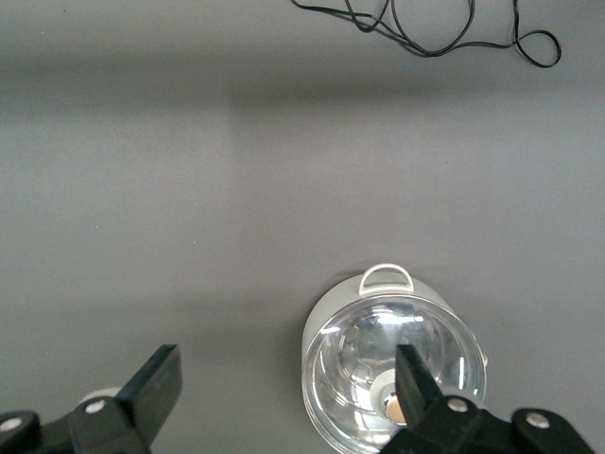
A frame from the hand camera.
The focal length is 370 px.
In this image, the depth of pixel (265, 164) is roughly 58.5 cm.
The scene depth at pixel (242, 432) is 63.2 cm.
In camera coordinates, pixel (20, 61) has a depth of 57.6 cm.
The distance from the camera to pixel (20, 315) comes out to 61.8 cm.
The distance of pixel (265, 164) from pixel (20, 315) is about 49.2 cm.
Pixel (211, 213) has a depth from the camera of 59.4 cm.
The vector from pixel (439, 281) to pixel (242, 432) has a length of 42.6 cm.
